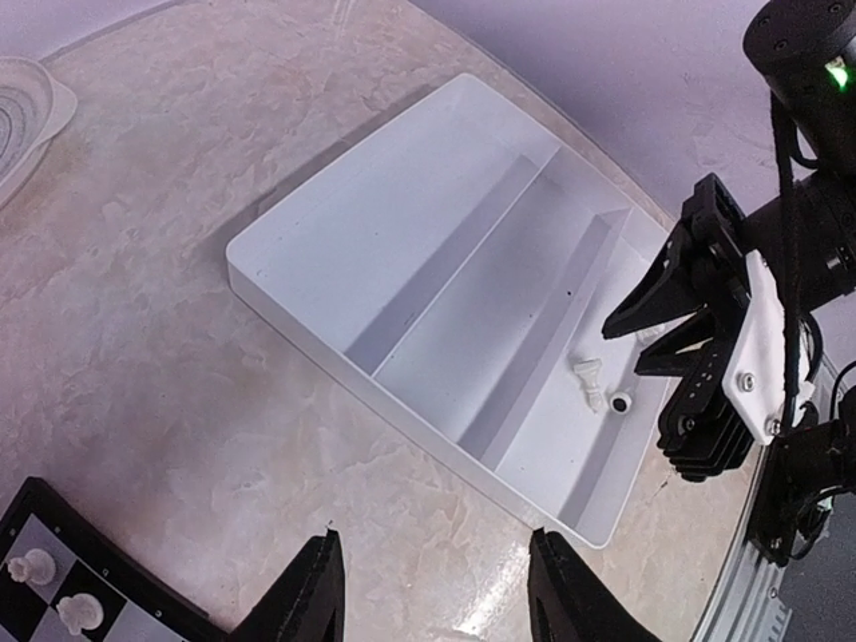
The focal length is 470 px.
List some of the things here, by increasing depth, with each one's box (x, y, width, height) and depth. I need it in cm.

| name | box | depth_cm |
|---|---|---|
| white plastic peg | [56, 594, 48, 41] | 14.0 |
| white compartment tray | [227, 75, 439, 472] | 31.8 |
| white plastic peg | [572, 358, 33, 55] | 32.0 |
| white plastic peg | [635, 324, 31, 22] | 34.4 |

